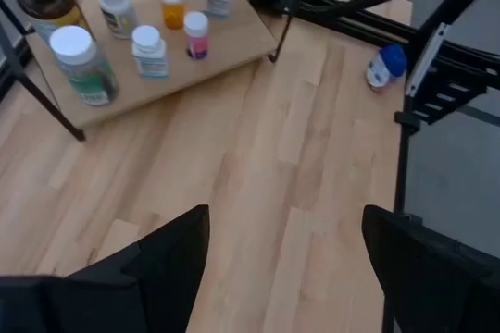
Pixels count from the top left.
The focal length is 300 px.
1. Where does the white-capped bottle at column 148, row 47 lie, in millimetres, relative to the point between the gripper's closed fingertips? Use camera axes x right, y down, z forward.
[-182, -202, 337]
